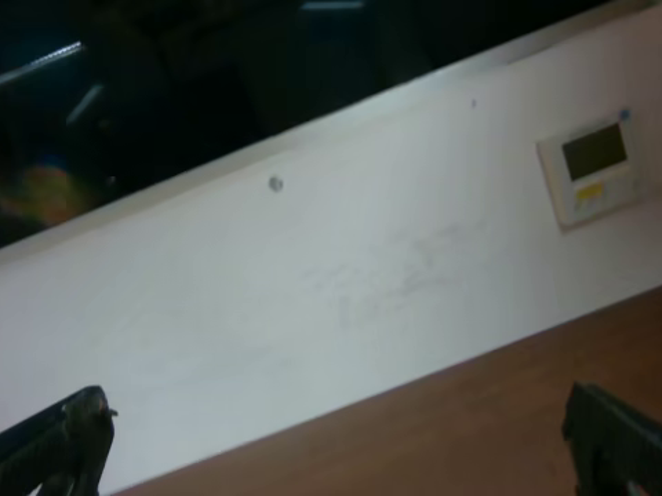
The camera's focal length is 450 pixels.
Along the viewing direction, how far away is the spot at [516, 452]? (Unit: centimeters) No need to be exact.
45 centimeters
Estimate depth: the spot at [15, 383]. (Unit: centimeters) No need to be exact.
61 centimeters
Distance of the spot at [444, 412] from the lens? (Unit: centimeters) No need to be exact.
55 centimeters
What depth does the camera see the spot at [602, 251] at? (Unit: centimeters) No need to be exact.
63 centimeters
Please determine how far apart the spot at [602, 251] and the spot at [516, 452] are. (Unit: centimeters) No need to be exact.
34 centimeters
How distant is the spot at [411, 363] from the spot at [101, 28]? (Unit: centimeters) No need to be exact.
61 centimeters
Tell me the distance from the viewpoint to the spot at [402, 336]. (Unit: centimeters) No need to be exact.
63 centimeters
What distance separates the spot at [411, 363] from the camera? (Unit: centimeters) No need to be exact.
64 centimeters
